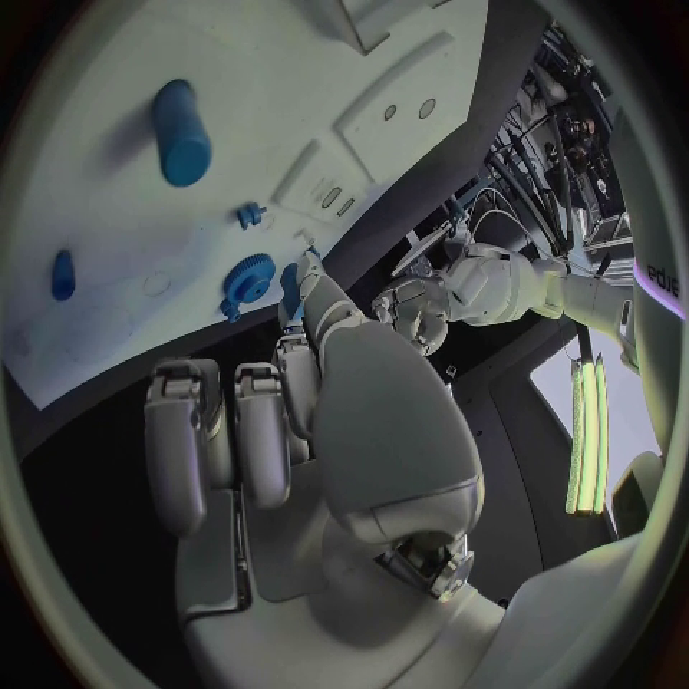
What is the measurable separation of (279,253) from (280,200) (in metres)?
0.080

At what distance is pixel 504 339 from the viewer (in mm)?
2360

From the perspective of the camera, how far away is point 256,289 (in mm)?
194

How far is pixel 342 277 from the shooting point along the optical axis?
1.759ft

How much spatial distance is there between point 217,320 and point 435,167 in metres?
0.397

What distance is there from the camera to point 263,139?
8.3 cm

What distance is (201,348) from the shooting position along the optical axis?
0.261 metres

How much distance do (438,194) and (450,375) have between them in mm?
2960

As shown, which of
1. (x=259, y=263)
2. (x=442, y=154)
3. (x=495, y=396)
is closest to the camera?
(x=259, y=263)

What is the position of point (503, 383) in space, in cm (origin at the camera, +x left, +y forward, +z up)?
(-206.4, 190.1, -40.0)

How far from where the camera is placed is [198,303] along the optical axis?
0.549 ft

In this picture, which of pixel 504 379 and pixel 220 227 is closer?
pixel 220 227

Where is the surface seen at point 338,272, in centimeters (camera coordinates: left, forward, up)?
(0.4, 45.5, 14.1)

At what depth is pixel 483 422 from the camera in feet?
5.738

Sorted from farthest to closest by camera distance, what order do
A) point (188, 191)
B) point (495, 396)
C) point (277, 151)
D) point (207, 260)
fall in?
point (495, 396)
point (207, 260)
point (277, 151)
point (188, 191)

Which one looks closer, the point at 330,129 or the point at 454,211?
the point at 330,129

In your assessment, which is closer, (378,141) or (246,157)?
(246,157)

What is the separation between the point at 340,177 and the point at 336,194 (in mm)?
19

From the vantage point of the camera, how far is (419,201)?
14.65 inches

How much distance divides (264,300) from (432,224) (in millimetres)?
1732

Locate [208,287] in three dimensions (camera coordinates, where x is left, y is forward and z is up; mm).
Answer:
(129, 161, 45)

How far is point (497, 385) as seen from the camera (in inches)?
77.72

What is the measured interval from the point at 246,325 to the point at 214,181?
27.5 cm
